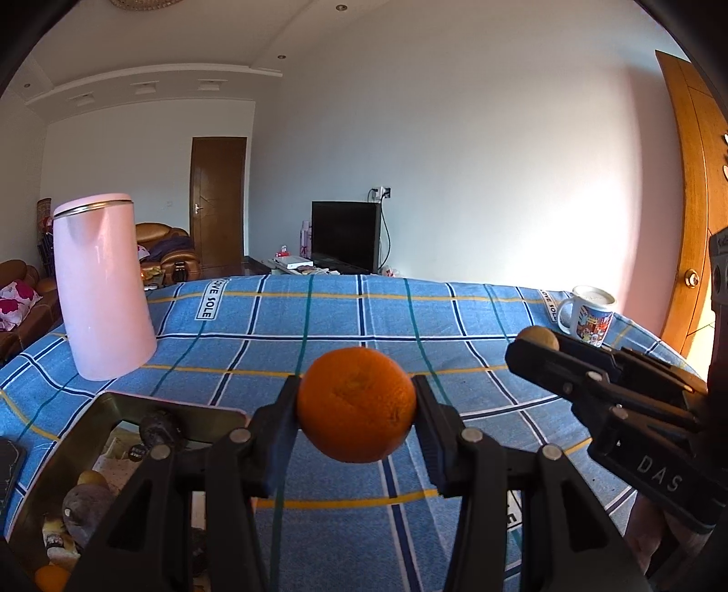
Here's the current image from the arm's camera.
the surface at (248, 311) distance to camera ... 38.3 centimetres
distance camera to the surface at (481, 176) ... 115.6 centimetres
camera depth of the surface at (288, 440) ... 8.6 centimetres
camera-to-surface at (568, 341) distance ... 12.0 centimetres
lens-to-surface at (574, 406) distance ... 8.5 centimetres
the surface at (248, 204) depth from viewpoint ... 394.4 centimetres
